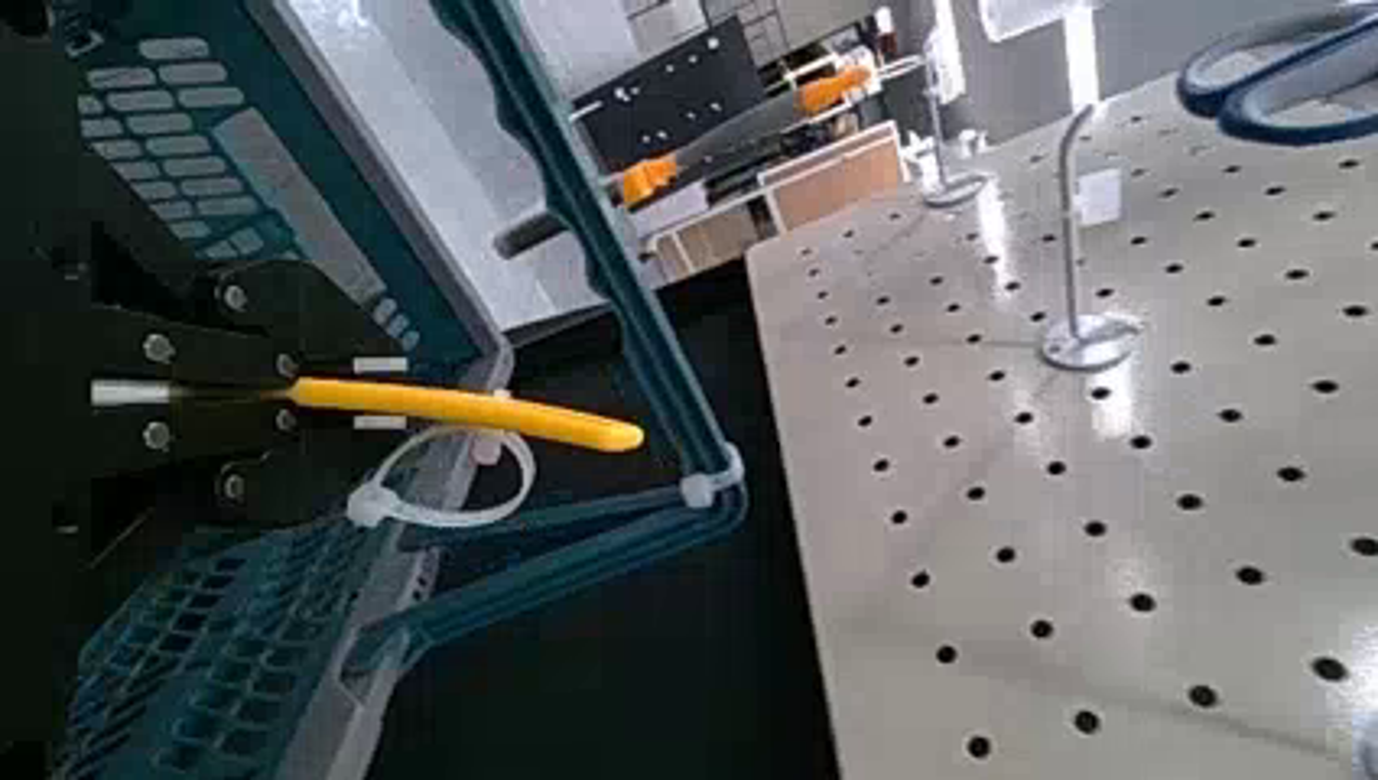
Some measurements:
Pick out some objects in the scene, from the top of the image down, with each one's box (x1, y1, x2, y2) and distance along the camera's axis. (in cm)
1. teal plastic basket: [55, 0, 748, 780]; 21.9 cm
2. blue scissors: [1176, 3, 1378, 146]; 21.1 cm
3. metal hook stand: [923, 55, 988, 208]; 42.4 cm
4. metal hook stand: [1040, 107, 1141, 370]; 28.5 cm
5. white zip tie: [679, 442, 744, 510]; 18.3 cm

